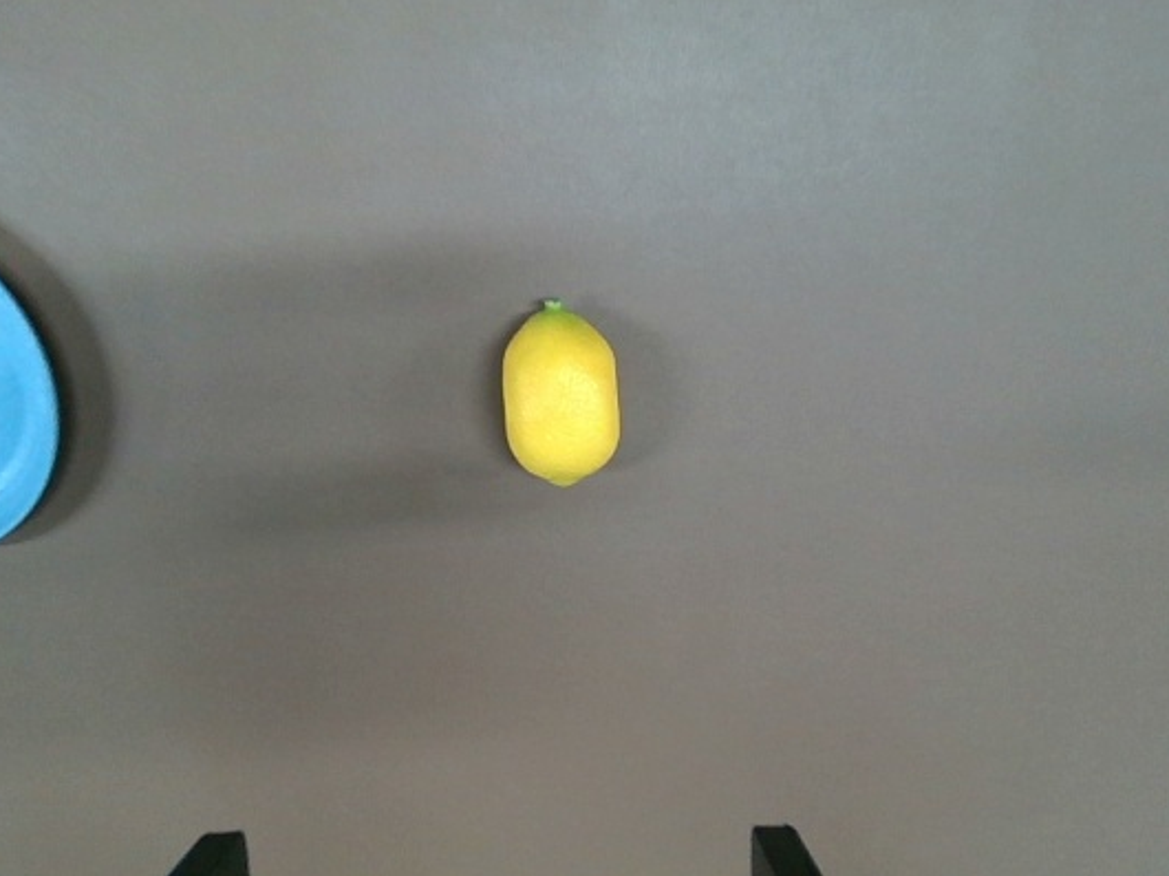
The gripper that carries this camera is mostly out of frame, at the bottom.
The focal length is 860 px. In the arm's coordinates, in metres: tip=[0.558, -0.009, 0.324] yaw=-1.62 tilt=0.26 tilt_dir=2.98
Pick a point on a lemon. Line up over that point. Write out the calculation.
Lemon: pixel (561, 369)
Where the gripper would land: (545, 446)
Gap right in the picture ~ 0.008 m
Gap up in the picture ~ 0.037 m
Picture right, in the arm's axes = (cos(yaw), sin(yaw)) = (cos(-1.62), sin(-1.62)) = (-0.049, -0.999)
Picture up, in the arm's axes = (-sin(yaw), cos(yaw)) = (0.999, -0.049)
Move = gap right * picture right + gap up * picture up = 0.008 * (-0.049, -0.999) + 0.037 * (0.999, -0.049) = (0.037, -0.010) m
New position = tip + move = (0.558, -0.009) + (0.037, -0.010) = (0.595, -0.019) m
Length of the move = sqrt(0.037**2 + (-0.010)**2) = 0.038 m
Lined up before the move (within 0.02 m)? 0.038 >= 0.02, so no
